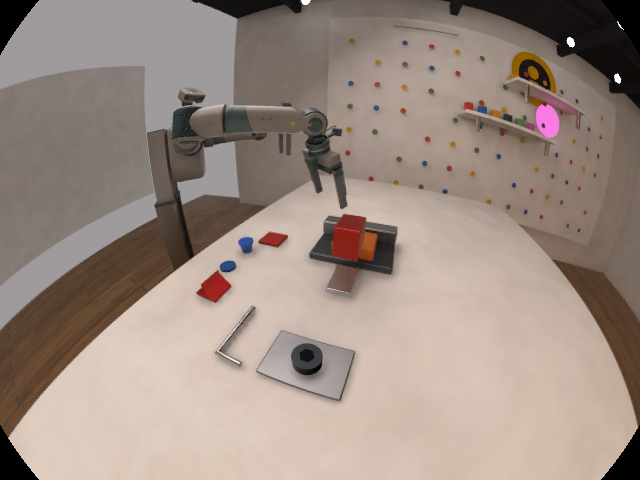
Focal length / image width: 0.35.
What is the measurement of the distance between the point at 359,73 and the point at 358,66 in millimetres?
98

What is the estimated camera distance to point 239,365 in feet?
1.428

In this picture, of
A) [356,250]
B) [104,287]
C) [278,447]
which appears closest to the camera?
[278,447]

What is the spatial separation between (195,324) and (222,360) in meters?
0.156

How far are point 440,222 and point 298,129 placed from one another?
42.57 inches

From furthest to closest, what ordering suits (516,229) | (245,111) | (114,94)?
1. (114,94)
2. (516,229)
3. (245,111)

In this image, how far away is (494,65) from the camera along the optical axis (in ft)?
4.816

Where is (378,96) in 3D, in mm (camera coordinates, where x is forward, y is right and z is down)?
(2207, 695, -1706)

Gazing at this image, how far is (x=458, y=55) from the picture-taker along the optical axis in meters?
1.602

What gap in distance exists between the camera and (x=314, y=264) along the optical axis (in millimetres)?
826

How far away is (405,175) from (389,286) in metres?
2.225

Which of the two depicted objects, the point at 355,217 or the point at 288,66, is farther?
the point at 288,66

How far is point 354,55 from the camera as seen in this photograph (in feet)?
6.662

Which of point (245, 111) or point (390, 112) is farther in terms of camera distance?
point (390, 112)

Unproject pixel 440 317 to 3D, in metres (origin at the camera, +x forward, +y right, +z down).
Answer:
(0.581, 0.366, 0.235)

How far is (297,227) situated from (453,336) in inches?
32.99

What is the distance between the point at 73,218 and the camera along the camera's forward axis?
2568mm

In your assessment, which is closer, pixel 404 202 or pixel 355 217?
pixel 355 217

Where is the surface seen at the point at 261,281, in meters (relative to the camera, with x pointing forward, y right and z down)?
(0.727, -0.198, 0.140)

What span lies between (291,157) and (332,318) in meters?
2.874

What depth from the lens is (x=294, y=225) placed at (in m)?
1.123

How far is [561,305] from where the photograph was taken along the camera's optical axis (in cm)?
52.3

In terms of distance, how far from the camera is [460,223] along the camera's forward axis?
1.234m
